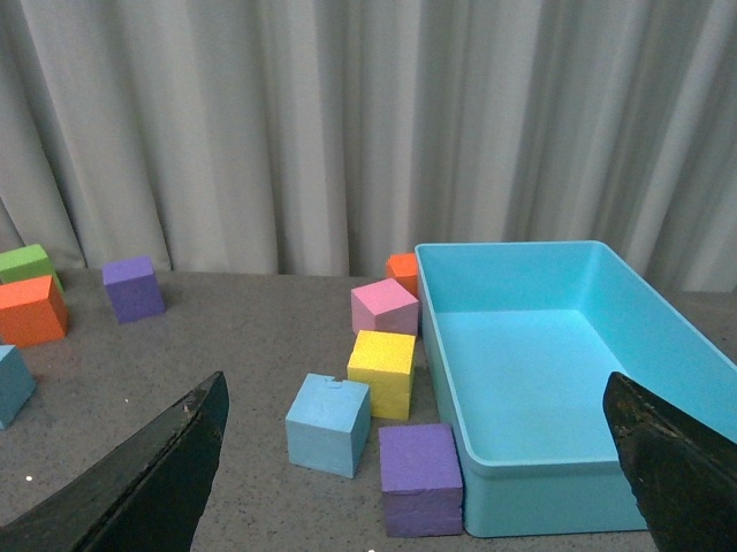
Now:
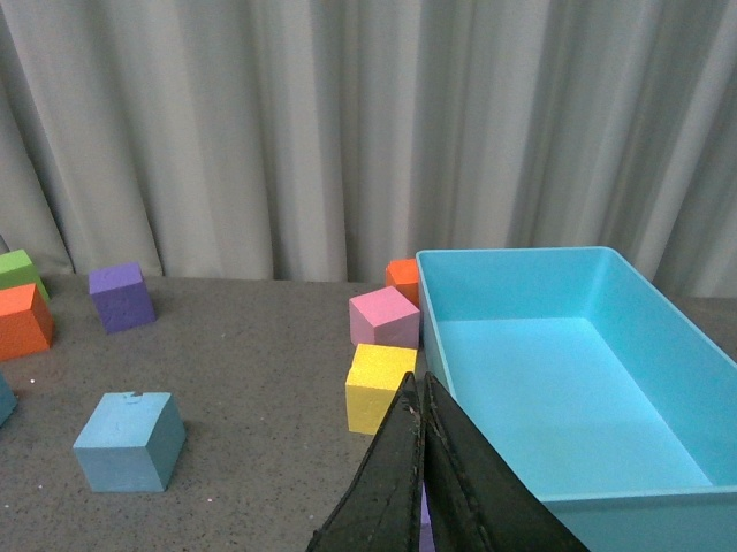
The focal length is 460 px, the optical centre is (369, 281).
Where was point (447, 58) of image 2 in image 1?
[445, 60]
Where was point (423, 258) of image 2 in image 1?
[422, 251]
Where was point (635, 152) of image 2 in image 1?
[626, 151]
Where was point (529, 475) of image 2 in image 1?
[520, 453]
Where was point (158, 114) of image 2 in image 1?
[169, 114]
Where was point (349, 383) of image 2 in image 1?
[351, 366]
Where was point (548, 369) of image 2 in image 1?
[541, 357]
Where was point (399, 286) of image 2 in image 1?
[398, 279]
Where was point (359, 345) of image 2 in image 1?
[360, 332]
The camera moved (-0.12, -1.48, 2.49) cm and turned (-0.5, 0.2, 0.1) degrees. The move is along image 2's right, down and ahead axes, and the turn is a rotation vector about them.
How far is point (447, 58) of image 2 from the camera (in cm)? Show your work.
Match in image 1: (445, 60)
Lens distortion: small
Corrected for the turn = (445, 60) rotated by (0.5, -0.2, -0.1) degrees = (443, 55)
Disparity in x = 443 − 447 = -4 px, too small to triangulate
Depth by eye ≈ 56.9 cm
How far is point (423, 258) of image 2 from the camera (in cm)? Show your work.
Match in image 1: (422, 251)
Lens distortion: small
Corrected for the turn = (422, 251) rotated by (0.5, -0.2, -0.1) degrees = (420, 247)
Disparity in y = 247 − 258 = -11 px
Pixels from centre = 247 − 281 = -34 px
Depth = (focal length × move down − pixels from centre × move ahead) / disparity = (460 × (-1.48) − (-34) × 2.49) / (-11) = (-680.8 − (-84.66)) / (-11) = -596.14 / (-11) = 54.2 cm
